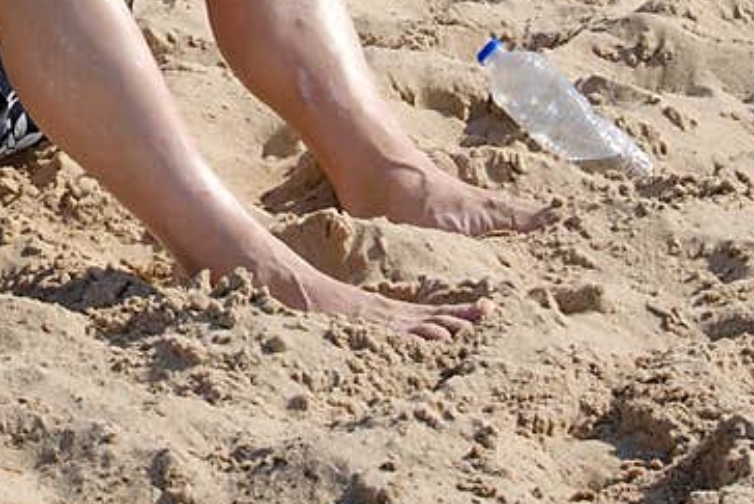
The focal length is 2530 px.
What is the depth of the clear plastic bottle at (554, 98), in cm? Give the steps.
Edge pixels: (488, 39), (636, 175)
Real span ≈ 33.4 cm
Apparent span = sqrt((636 - 488)^2 + (175 - 39)^2) = 201 px
Distance = focal length * real span / apparent span = 2530 * 33.4 / 201 = 420.4 cm
